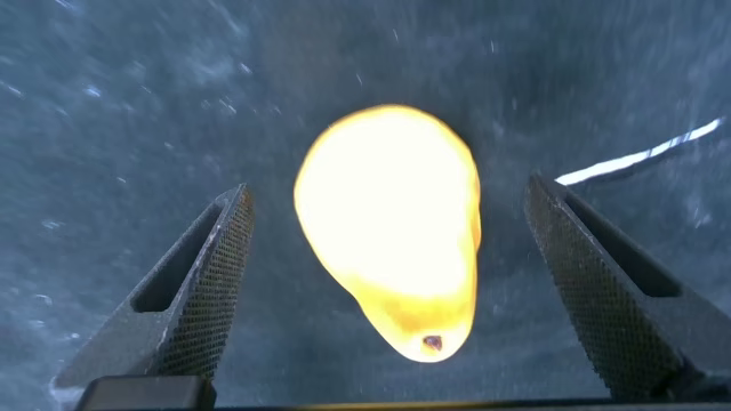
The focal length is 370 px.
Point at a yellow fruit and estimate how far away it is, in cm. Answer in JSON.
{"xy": [386, 184], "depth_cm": 11.0}
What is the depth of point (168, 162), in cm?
16.1
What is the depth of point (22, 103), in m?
0.150
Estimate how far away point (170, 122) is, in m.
0.153
